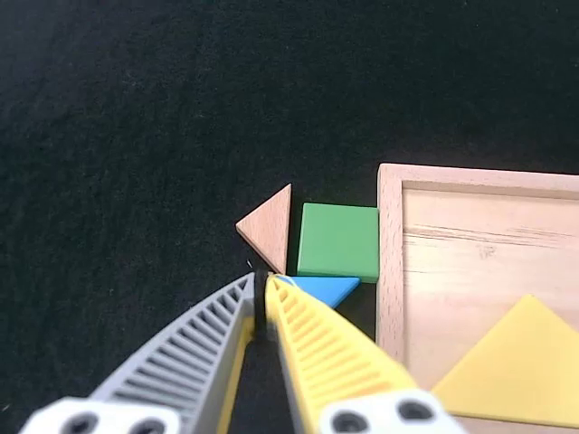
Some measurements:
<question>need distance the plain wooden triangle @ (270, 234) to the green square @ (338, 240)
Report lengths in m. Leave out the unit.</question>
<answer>0.032</answer>
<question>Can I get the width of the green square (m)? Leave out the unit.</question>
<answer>0.035</answer>
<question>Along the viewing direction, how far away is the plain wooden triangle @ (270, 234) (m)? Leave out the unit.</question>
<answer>0.190</answer>
